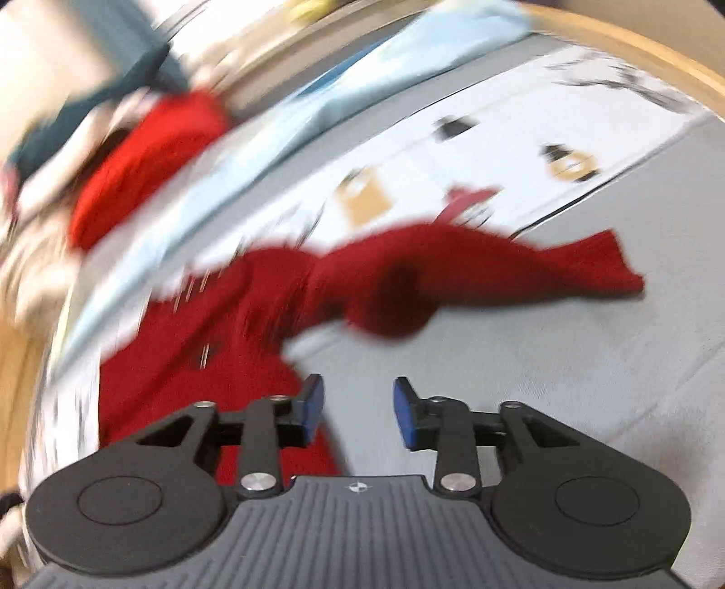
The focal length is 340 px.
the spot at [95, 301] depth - 0.78 meters.
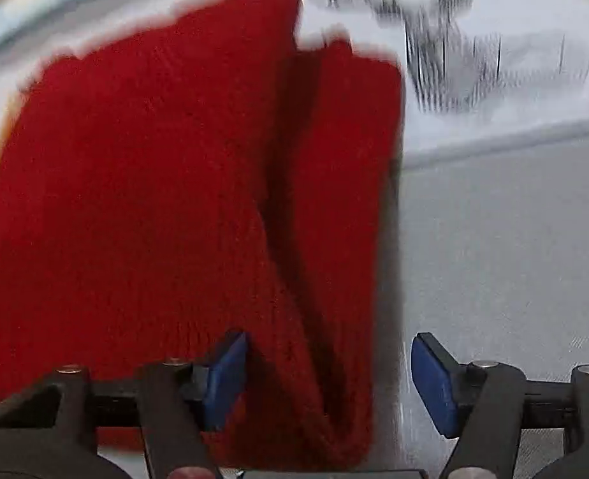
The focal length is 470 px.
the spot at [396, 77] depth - 0.27 meters.
